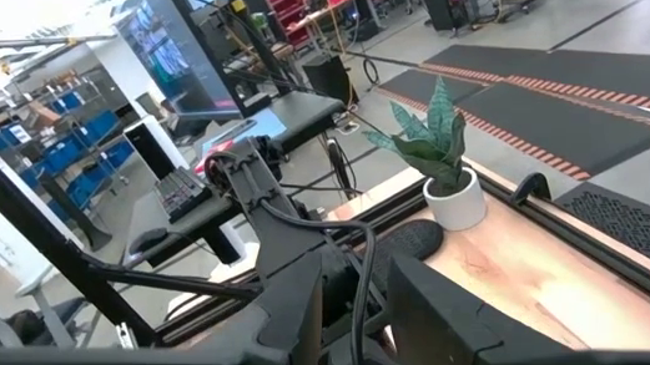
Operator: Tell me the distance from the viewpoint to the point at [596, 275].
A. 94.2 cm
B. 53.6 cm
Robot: B
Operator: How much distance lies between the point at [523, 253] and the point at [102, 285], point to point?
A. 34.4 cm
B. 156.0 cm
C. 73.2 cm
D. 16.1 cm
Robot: C
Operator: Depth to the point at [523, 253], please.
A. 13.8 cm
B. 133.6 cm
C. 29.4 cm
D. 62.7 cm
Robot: D
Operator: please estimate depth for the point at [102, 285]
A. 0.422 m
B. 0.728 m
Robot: B
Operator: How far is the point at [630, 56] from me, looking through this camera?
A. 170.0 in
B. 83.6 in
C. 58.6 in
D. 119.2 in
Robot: D
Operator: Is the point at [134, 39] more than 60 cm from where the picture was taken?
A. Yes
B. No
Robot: A
